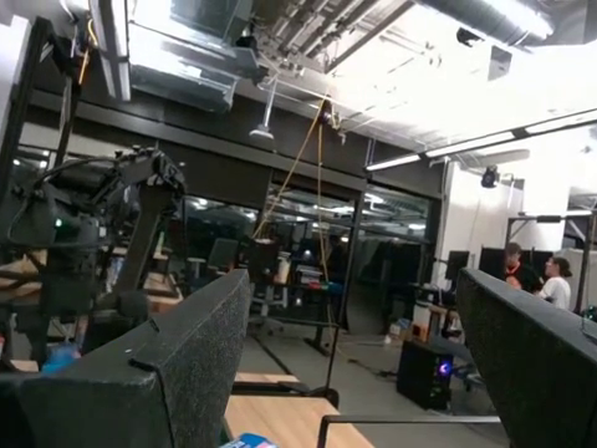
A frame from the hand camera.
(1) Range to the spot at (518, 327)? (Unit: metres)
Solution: ~0.076 m
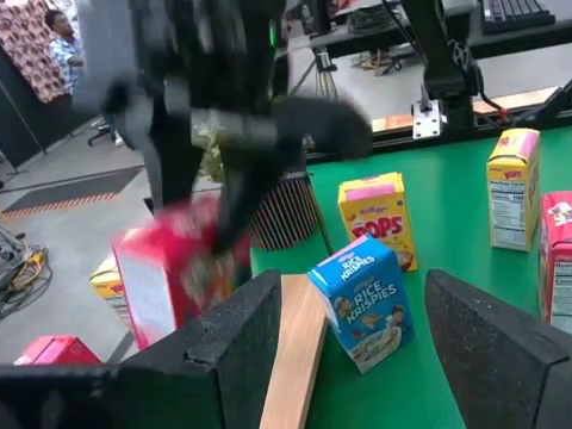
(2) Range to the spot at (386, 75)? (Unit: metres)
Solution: ~3.909 m
